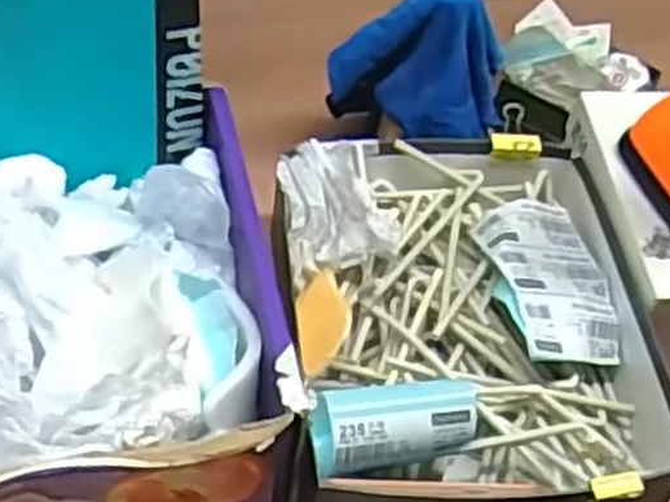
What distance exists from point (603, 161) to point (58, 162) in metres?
0.429

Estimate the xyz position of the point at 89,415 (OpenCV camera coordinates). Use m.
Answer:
(-0.147, 0.099, 0.579)

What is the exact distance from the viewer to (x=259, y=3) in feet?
3.625

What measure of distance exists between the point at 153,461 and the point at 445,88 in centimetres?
40.1

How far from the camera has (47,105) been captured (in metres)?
0.709

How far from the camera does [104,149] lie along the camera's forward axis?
0.746m

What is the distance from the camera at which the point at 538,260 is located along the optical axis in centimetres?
75.3

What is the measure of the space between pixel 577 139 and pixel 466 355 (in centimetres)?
22.5

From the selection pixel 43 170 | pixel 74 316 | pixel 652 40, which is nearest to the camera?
pixel 74 316

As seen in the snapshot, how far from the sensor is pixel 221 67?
1110 mm

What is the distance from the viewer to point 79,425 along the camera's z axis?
0.578 metres

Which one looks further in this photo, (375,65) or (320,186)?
(375,65)

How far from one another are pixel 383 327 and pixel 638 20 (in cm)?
68.3

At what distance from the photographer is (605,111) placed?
81.8cm

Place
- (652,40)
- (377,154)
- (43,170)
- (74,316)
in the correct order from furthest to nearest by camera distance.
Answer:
(652,40) → (377,154) → (43,170) → (74,316)

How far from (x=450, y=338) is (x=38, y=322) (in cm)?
30.4

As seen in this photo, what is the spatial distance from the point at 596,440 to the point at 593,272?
0.445 feet

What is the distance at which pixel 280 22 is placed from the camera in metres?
1.127

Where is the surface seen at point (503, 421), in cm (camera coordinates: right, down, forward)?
(12.0, 12.1, 69.8)

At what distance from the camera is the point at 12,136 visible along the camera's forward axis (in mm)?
717

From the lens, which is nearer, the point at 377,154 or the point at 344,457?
the point at 344,457

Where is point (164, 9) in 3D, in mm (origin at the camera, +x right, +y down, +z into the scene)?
(-117, -165, 673)

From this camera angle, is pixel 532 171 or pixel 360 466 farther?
pixel 532 171
